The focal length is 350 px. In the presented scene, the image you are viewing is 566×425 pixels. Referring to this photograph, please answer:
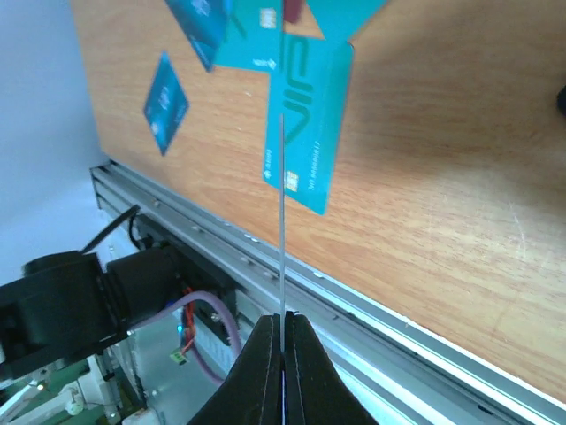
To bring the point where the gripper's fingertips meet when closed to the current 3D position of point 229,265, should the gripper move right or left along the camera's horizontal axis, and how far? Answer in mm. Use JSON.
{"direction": "left", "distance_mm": 42}

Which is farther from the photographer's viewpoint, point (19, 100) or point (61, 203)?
point (61, 203)

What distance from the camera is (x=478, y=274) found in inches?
5.23

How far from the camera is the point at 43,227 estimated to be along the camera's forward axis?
0.550 m

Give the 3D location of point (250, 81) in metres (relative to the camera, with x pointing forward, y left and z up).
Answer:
(0.203, 0.017, 0.075)

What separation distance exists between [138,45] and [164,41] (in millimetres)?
56

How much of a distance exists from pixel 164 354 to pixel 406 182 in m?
0.497

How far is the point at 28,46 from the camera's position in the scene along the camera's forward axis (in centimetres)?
46.9

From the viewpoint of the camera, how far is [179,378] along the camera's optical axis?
1.620 feet

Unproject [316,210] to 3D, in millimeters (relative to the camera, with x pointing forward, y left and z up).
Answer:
(192, -20, 0)

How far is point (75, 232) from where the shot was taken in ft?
1.917

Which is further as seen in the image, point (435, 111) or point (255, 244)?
point (255, 244)

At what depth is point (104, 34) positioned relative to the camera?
0.365 m

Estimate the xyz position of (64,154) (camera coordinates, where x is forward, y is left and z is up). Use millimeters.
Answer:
(536, 337, 86)

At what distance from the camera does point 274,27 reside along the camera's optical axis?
0.177 m

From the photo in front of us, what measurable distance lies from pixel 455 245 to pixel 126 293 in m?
0.267

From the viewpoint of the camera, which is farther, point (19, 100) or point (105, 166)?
point (105, 166)

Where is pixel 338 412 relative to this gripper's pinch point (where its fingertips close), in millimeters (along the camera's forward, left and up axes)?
(-44, -8, 3)

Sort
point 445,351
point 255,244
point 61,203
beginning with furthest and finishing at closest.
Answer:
1. point 61,203
2. point 255,244
3. point 445,351

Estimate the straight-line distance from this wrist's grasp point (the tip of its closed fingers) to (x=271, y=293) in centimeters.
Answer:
15.8

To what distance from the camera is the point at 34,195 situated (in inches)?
20.80

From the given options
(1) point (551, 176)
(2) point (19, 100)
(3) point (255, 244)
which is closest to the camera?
(1) point (551, 176)

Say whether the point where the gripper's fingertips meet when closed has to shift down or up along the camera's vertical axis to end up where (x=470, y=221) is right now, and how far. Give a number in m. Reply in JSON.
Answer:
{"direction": "up", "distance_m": 0.029}

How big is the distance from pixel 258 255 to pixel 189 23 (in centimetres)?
17.6

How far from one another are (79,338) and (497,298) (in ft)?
0.916

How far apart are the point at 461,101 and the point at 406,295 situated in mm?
88

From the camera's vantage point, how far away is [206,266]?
0.988 feet
